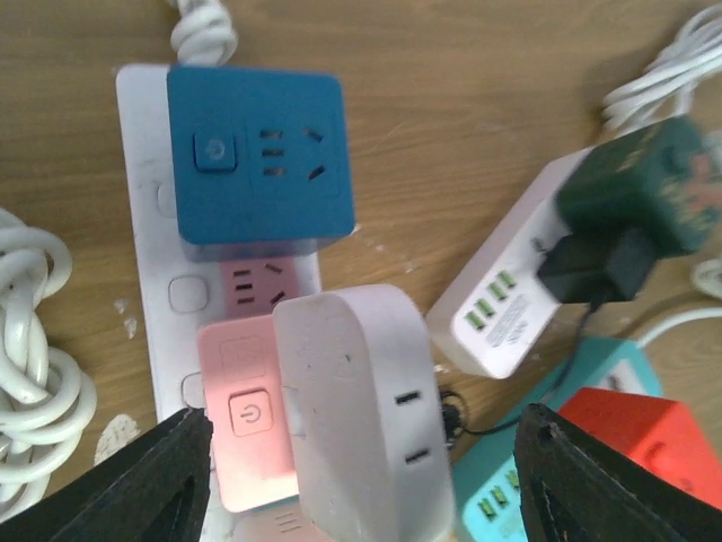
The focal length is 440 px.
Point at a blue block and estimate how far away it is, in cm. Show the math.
Position in the image: (262, 168)
Edges: (174, 165), (347, 153)
Size in the image = sqrt((347 - 174)^2 + (165 - 153)^2) = 173 px
Physical size: about 5.8 cm
Depth = focal length * physical size / size in the image = 440 * 5.8 / 173 = 14.8 cm
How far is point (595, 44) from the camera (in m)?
0.331
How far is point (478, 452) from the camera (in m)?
0.260
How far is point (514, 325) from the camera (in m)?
0.247
